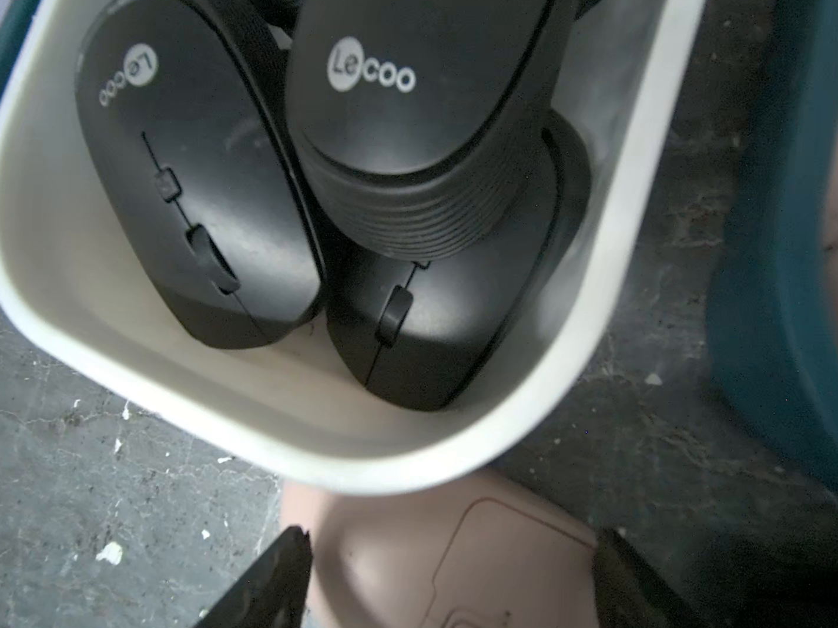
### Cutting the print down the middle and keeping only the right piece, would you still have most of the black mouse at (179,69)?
no

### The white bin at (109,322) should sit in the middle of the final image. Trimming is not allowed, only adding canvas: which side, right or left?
left

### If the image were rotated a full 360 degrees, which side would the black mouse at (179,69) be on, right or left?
left

